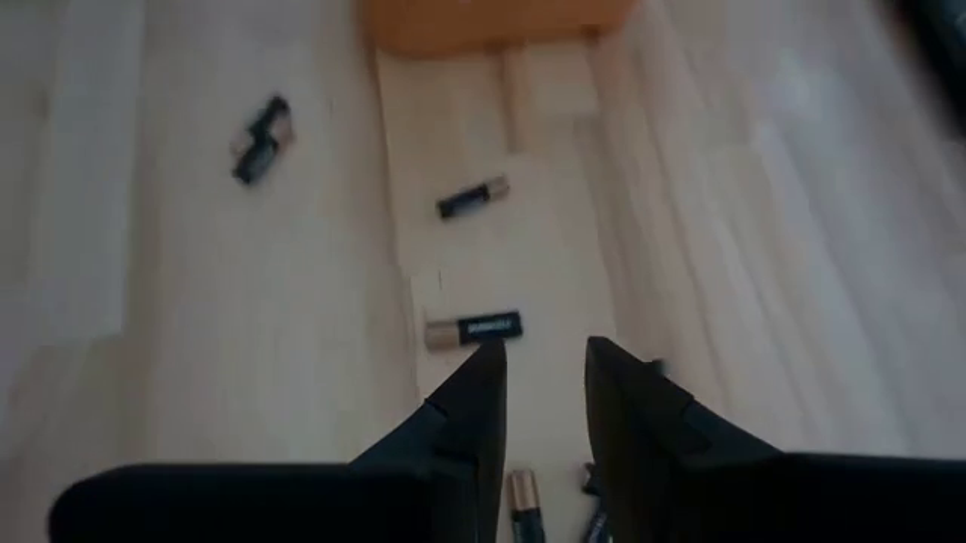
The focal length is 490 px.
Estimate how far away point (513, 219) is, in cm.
27.8
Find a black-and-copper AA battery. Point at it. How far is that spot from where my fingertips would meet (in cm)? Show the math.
Where the fingertips would meet: pixel (533, 358), depth ≈ 10.9 cm
Black-and-copper AA battery: pixel (488, 190), depth ≈ 27.4 cm
Ahead = object depth − fingertip depth = 27.4 − 10.9 = 16.5 cm
Right of the fingertips ≈ -0.9 cm
Down from the fingertips ≈ -6.5 cm
Total distance = √(ahead² + right² + down²) = √(16.5² + (-0.9)² + (-6.5)²) = 17.8 cm
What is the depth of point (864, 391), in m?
0.266
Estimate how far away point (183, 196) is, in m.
0.264
